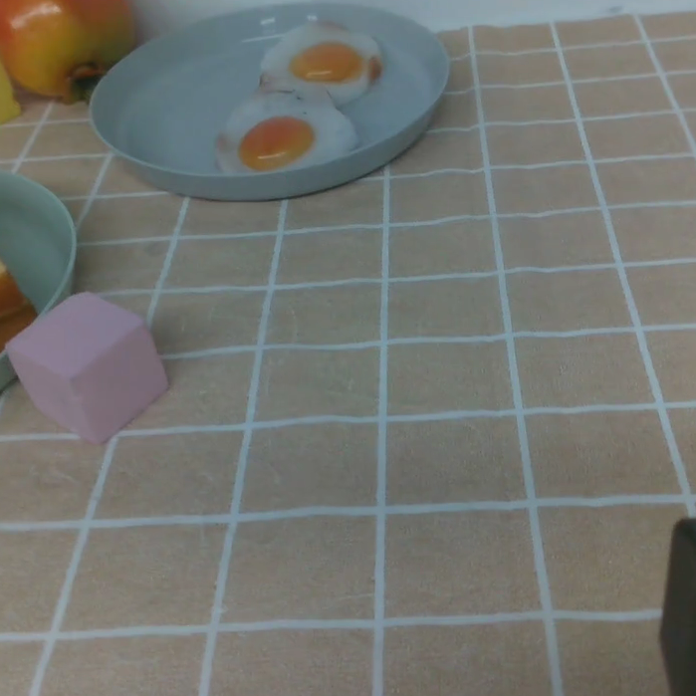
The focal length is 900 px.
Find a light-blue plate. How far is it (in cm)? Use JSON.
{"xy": [168, 94], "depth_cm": 50.7}
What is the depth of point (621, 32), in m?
0.518
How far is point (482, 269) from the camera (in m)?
0.374
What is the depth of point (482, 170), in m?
0.428
